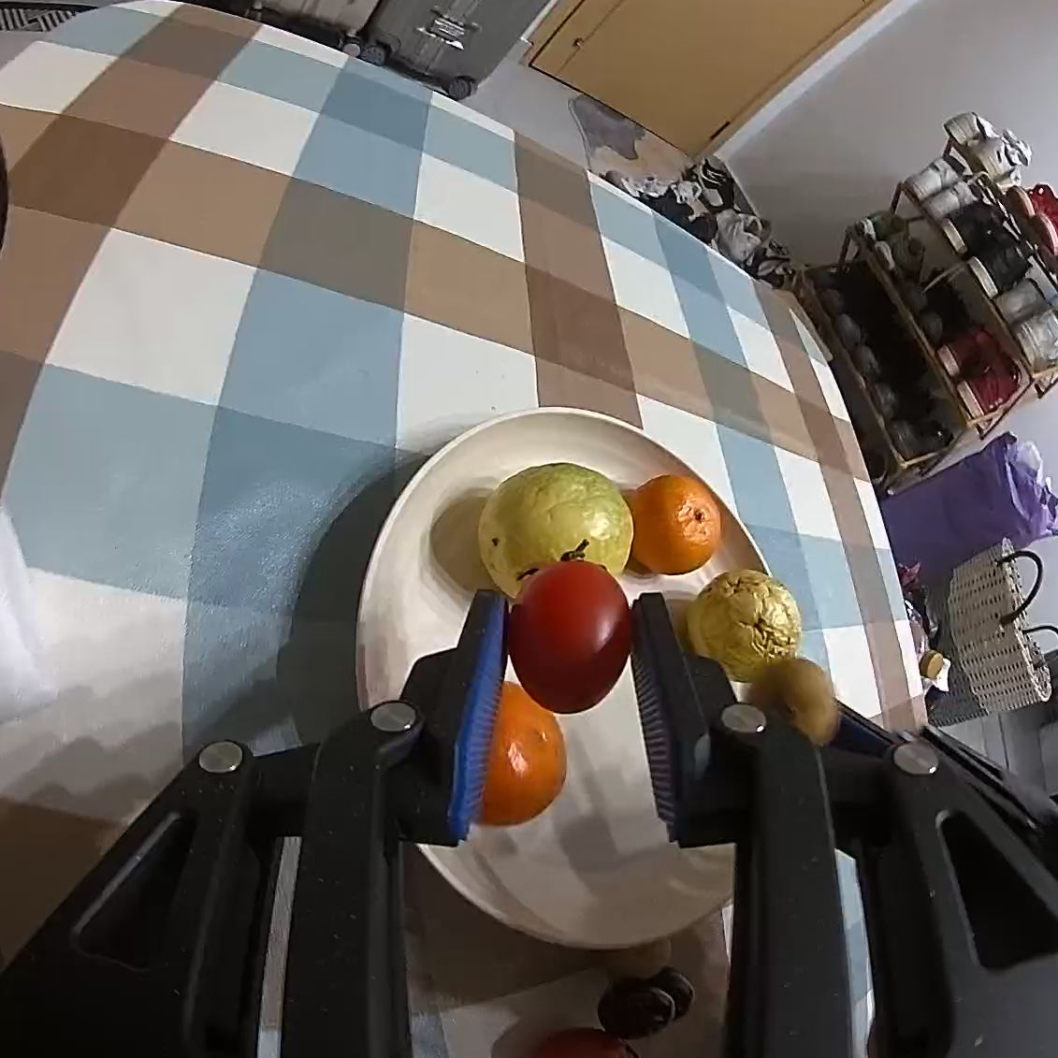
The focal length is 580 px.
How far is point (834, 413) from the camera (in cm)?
49.0
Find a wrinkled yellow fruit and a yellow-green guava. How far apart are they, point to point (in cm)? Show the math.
Wrinkled yellow fruit: at (746, 627), depth ≈ 21.1 cm
Yellow-green guava: at (557, 529), depth ≈ 17.0 cm
Offset across the image ≈ 8.6 cm
Depth offset = 21.1 - 17.0 = 4.1 cm
Straight-line distance = sqrt(offset across the image^2 + depth offset^2) = sqrt(8.6^2 + 4.1^2) = 9.5 cm
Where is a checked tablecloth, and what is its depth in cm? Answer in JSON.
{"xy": [304, 295], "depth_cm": 20.2}
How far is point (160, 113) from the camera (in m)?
0.185
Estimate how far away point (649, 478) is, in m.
0.249
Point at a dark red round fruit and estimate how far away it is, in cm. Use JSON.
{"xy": [571, 650], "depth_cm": 11.0}
